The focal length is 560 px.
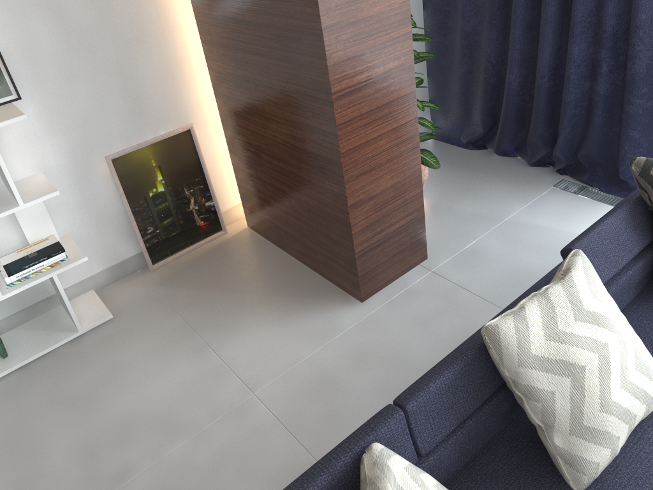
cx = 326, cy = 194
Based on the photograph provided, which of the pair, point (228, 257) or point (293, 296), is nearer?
point (293, 296)

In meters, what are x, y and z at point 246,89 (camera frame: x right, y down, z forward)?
(-0.38, -0.50, 2.69)

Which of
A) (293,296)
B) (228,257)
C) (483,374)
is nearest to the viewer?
(483,374)

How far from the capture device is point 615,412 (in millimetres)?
1439

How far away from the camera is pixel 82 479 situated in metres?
2.05

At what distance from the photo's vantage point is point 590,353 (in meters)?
1.45

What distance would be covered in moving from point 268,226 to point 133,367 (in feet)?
3.38

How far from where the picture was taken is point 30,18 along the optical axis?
2.47 m

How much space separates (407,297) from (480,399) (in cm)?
112

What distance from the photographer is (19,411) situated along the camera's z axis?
2380mm

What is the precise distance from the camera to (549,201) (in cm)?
319

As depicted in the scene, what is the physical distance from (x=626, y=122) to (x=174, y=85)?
2404 millimetres

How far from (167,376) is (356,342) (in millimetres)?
828

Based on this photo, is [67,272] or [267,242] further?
[267,242]

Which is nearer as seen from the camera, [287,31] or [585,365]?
[585,365]

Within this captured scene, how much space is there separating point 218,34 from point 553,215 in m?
1.99

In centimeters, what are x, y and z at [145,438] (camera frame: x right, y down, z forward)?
(-70, 94, 217)

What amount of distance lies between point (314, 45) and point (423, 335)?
1291mm

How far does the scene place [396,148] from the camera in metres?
2.49

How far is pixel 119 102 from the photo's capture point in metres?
2.83

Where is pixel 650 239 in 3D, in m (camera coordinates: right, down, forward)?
(1.16, 0.16, 2.01)

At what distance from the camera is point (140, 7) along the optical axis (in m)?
2.75

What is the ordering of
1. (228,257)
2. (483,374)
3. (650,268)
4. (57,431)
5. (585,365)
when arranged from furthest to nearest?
(228,257)
(57,431)
(650,268)
(483,374)
(585,365)
